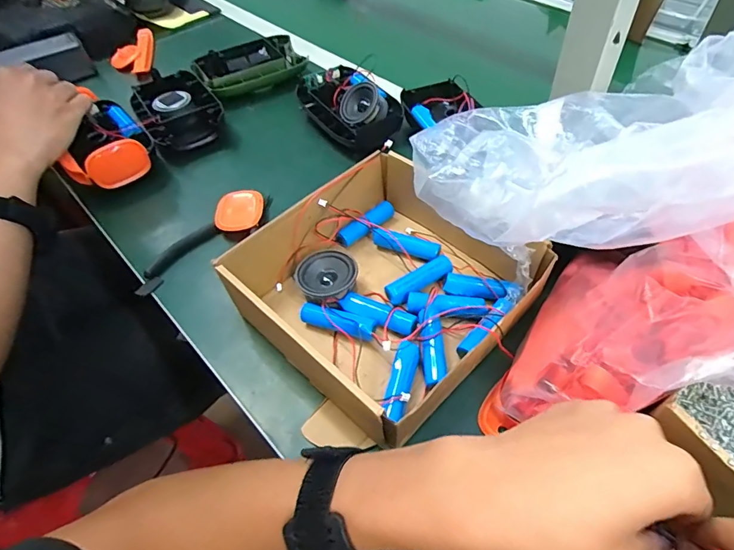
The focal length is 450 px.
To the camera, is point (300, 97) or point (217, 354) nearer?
point (217, 354)

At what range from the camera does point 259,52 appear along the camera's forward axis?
2.367 feet

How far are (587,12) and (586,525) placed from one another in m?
0.392

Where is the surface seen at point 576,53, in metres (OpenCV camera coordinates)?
(0.190, -0.200, 0.397)

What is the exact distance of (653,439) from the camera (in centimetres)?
19.8

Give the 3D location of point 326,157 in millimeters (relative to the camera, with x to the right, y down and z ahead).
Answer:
(-48, -144, 558)

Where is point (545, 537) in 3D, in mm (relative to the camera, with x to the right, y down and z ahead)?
(78, 114, 185)

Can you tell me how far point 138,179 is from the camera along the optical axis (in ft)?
1.811

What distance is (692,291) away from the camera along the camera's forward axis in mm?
302

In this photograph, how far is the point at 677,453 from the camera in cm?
19.2

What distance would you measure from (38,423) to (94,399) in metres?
0.061

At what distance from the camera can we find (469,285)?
15.60 inches

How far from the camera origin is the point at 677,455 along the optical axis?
19.1 centimetres

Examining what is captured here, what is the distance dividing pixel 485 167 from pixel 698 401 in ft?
0.791

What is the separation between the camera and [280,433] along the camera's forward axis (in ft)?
1.116

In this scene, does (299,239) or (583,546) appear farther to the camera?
(299,239)

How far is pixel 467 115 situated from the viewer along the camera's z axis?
40.1cm

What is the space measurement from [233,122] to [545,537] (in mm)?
621

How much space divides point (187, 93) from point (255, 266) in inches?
14.18

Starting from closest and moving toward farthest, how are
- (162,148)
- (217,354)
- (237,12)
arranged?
(217,354) → (162,148) → (237,12)

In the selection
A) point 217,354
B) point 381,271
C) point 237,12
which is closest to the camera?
point 217,354

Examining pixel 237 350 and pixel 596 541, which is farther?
pixel 237 350

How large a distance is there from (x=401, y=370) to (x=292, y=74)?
0.528 m
